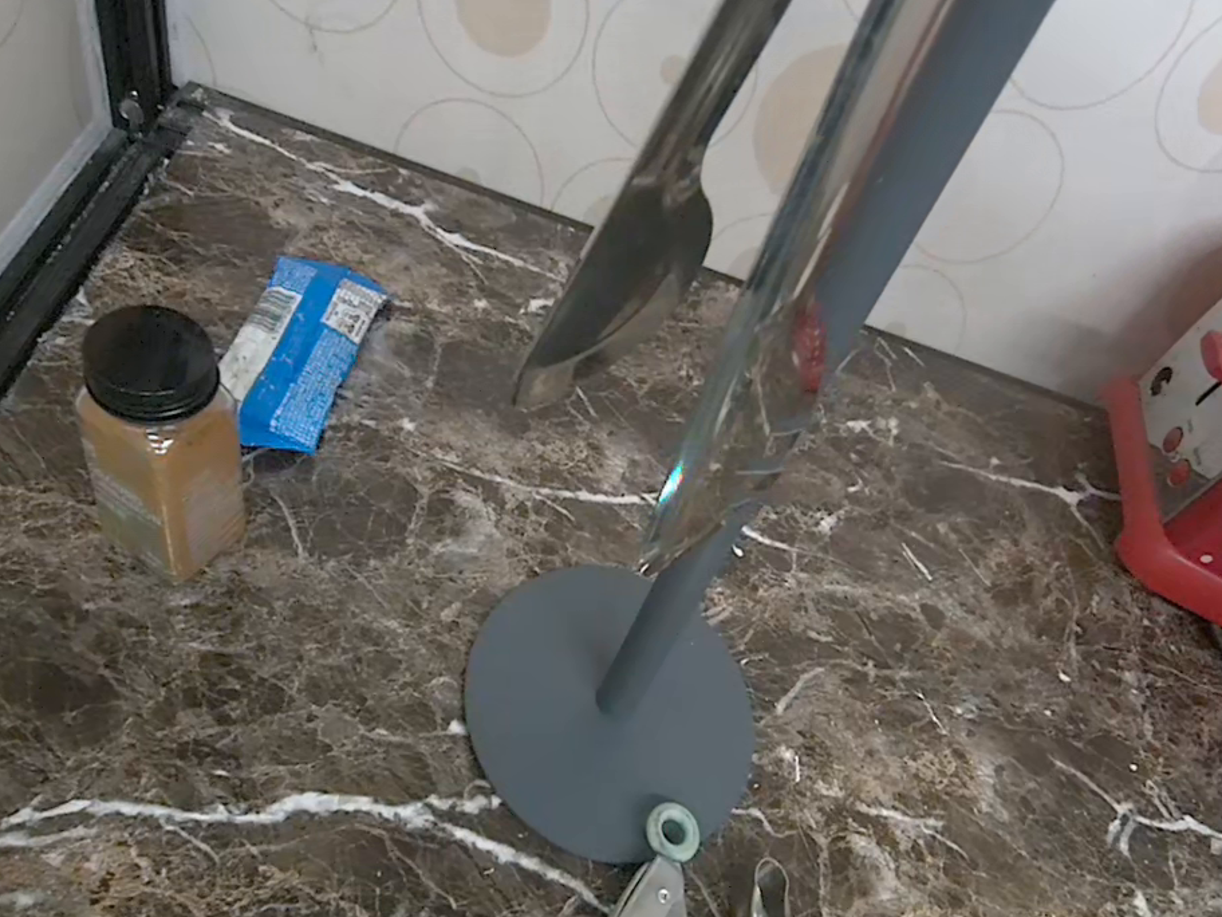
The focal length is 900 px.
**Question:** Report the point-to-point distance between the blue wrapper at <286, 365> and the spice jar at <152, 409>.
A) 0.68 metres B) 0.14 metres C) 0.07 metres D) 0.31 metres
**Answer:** B)

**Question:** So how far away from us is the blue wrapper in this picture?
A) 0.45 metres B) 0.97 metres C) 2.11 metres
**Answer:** A)

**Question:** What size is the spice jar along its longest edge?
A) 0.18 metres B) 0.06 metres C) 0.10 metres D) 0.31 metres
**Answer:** C)

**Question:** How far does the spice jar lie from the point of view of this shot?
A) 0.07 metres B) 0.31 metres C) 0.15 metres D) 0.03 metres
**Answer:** B)

